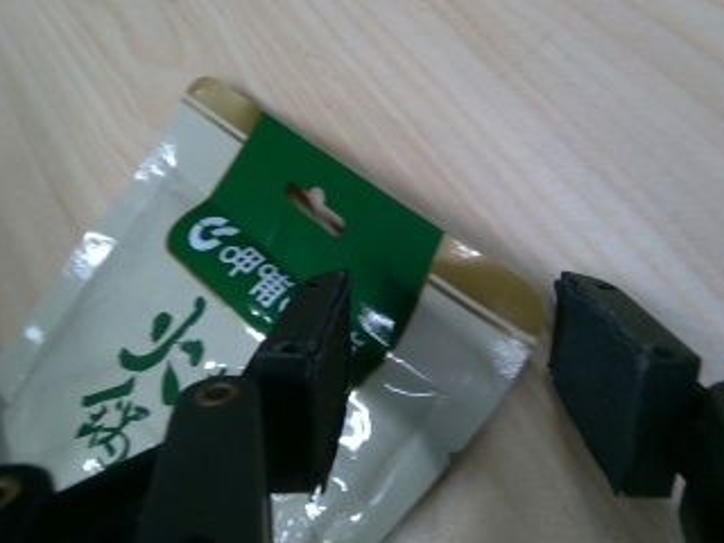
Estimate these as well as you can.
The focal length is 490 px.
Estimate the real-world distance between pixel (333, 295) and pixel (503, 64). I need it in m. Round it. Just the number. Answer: 0.08
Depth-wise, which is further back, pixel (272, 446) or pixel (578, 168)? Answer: pixel (578, 168)
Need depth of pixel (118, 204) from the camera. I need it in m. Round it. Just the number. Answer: 0.17
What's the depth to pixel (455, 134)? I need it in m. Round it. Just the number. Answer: 0.13
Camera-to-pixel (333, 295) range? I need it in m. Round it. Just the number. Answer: 0.09
